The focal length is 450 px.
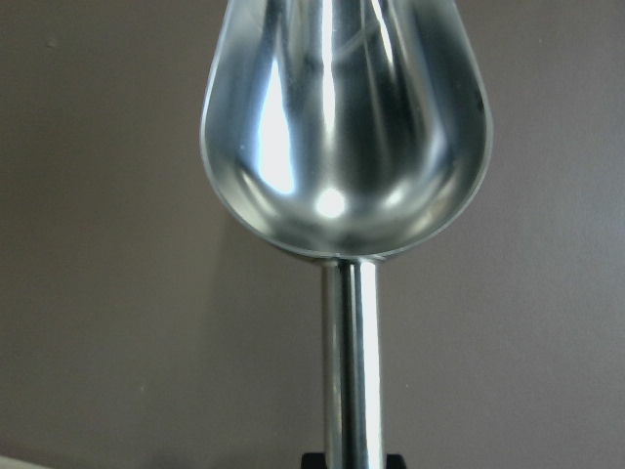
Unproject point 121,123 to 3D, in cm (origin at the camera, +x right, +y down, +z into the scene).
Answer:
(-13.1, -7.5, 30.8)

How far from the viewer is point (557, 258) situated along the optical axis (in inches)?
11.82

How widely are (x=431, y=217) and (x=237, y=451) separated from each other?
0.22m

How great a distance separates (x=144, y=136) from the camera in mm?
307

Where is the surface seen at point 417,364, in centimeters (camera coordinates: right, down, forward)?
(6.9, 8.8, 30.0)

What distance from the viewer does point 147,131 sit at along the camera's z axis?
0.31 metres

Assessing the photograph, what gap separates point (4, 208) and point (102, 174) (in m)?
0.07

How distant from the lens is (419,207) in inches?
6.71

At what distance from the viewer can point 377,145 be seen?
0.574ft

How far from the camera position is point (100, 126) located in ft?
1.01

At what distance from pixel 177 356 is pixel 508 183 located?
0.25m

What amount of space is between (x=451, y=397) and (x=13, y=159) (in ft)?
1.11

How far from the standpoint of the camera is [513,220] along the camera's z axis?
30.1 centimetres

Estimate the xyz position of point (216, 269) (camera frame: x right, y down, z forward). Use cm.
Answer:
(-6.6, 2.4, 30.4)

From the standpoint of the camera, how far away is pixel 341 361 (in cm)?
13.7

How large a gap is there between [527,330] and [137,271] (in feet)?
0.87

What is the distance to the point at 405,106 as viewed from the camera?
178mm

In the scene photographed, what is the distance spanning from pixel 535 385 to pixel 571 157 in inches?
6.04
